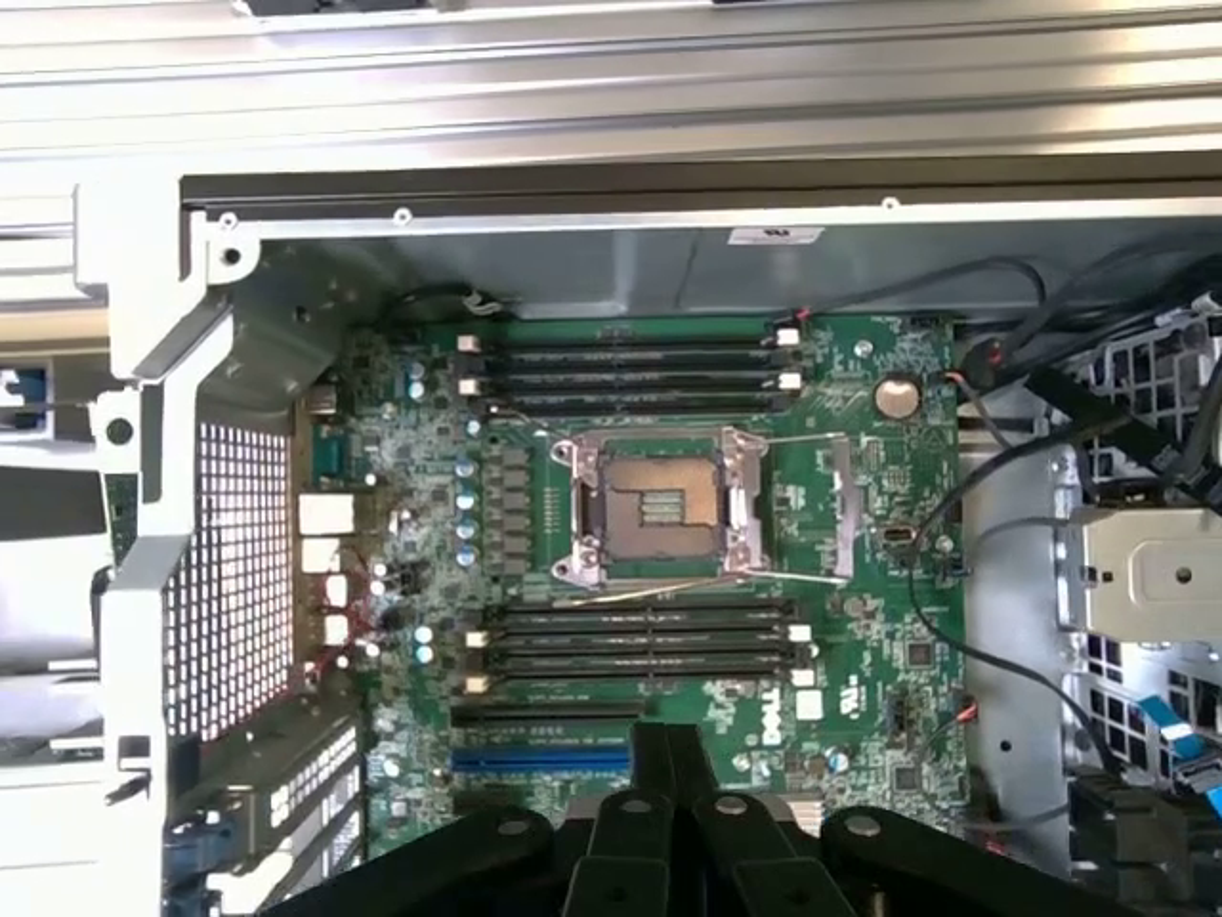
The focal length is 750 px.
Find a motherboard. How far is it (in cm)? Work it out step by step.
Pixel: (617, 524)
Edges: (316, 591), (959, 563)
Apparent size = sqrt((959 - 316)**2 + (591 - 563)**2) = 644 px
True size ~ 30.1 cm
Distance = focal length * true size / apparent size = 750 * 30.1 / 644 = 35.1 cm
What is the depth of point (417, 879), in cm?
8.8
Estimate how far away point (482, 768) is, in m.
0.347
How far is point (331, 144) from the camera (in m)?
0.383
